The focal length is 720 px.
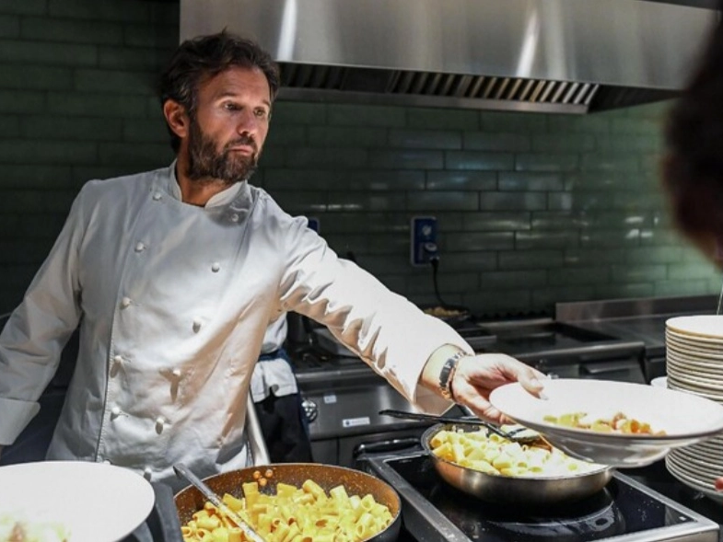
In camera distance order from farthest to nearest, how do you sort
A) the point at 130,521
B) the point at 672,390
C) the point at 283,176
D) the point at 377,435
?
the point at 283,176 > the point at 377,435 > the point at 672,390 > the point at 130,521

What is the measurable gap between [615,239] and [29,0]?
3.37 meters

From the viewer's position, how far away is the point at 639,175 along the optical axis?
4.39 meters

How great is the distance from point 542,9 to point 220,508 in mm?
2589

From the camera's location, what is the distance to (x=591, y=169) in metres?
4.29

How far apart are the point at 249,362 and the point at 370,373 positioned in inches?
44.6

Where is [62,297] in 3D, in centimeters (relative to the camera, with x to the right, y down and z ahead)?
(-79, 7, 195)

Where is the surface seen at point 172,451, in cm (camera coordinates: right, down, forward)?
(-48, 46, 188)

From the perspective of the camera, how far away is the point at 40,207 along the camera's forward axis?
11.0ft

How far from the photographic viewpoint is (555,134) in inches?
165

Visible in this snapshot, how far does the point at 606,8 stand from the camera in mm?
3188

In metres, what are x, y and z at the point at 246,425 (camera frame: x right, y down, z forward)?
(-0.33, 0.45, 2.11)

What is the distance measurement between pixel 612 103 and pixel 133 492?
3334 mm

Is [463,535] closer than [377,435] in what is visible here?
Yes

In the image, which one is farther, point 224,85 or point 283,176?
point 283,176

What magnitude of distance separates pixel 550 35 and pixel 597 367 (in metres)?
1.54

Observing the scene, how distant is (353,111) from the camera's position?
12.4 feet

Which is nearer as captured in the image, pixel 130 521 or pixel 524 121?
pixel 130 521

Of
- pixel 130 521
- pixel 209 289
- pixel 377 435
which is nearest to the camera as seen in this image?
pixel 130 521

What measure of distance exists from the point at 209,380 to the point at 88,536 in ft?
2.72

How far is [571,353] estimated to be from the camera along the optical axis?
3309 millimetres

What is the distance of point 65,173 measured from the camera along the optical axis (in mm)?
3378

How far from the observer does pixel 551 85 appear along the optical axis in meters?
3.68
